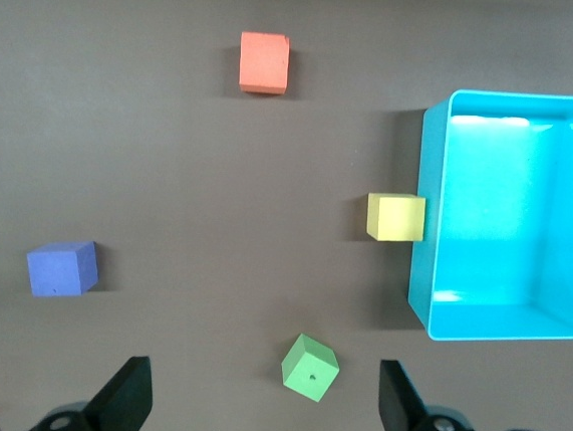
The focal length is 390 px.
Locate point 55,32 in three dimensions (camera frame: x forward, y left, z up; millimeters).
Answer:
(518, 302, 239)

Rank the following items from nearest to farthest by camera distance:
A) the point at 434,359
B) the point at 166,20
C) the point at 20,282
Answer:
the point at 166,20, the point at 20,282, the point at 434,359

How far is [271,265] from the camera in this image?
0.584 m

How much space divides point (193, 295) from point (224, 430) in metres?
0.236

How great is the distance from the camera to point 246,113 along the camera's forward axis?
547 mm

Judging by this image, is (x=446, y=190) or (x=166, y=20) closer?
(x=166, y=20)

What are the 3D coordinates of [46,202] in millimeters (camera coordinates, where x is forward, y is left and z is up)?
(551, 338, 18)

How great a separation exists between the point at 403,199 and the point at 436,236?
0.213ft

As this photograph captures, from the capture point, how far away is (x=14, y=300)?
1.872ft

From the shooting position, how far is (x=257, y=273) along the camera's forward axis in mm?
585

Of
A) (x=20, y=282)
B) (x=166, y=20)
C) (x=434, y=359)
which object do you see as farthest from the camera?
(x=434, y=359)

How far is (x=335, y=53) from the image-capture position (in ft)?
1.776

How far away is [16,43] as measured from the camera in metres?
0.517

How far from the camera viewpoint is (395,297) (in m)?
0.603

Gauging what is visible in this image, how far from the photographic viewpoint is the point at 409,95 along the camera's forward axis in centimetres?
55.6

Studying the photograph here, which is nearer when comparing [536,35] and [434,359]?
[536,35]

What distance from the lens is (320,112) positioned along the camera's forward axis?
21.75 inches

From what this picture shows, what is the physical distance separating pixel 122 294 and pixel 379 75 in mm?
491

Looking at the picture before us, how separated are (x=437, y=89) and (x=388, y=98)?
0.072m

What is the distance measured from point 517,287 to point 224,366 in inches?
19.07

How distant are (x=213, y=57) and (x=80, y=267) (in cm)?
33.3

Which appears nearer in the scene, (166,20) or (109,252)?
(166,20)

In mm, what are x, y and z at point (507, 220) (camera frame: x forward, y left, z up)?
(590, -342, -8)
